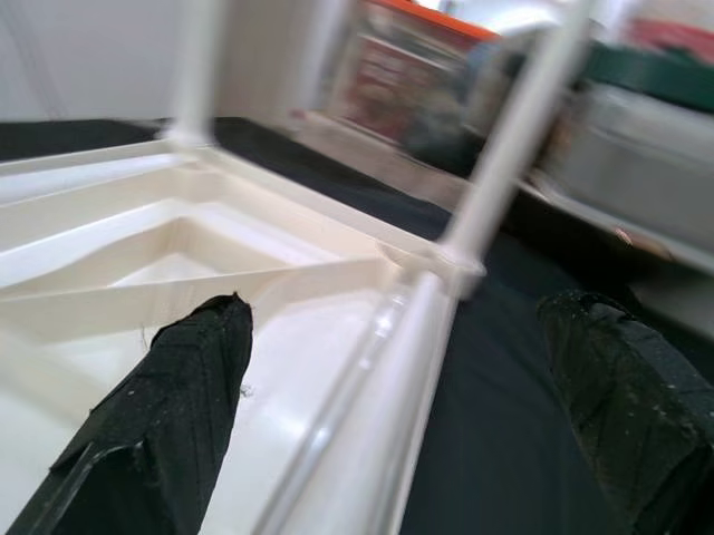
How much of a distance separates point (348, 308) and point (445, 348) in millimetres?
79

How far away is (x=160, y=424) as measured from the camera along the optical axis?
0.201ft

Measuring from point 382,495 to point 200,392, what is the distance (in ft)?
0.489

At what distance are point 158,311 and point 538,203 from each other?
479 millimetres

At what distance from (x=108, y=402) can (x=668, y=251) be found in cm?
57.7

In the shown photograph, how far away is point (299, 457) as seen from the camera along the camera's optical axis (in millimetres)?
208

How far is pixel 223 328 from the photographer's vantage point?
0.283 feet

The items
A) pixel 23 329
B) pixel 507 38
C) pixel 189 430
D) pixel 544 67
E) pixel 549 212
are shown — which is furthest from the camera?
pixel 507 38

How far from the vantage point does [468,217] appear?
15.59 inches

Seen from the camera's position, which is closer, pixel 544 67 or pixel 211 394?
pixel 211 394

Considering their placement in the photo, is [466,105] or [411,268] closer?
[411,268]

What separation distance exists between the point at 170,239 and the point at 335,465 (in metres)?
0.200

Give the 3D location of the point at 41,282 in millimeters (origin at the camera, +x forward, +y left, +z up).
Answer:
(262, 186, -11)

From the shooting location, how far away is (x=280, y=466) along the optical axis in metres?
0.201

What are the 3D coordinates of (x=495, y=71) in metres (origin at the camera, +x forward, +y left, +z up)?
(0.860, -0.264, 0.368)

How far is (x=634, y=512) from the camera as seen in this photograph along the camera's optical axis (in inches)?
2.75

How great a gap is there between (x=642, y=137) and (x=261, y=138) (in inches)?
19.96

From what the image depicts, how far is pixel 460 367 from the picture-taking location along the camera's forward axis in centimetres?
32.0

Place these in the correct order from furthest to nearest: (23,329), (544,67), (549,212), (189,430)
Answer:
(549,212)
(544,67)
(23,329)
(189,430)

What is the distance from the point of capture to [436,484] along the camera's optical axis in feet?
0.744

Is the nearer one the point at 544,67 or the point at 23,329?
the point at 23,329

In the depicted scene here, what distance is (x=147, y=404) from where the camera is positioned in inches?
2.49

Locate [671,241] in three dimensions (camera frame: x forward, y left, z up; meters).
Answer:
(0.504, -0.352, 0.025)
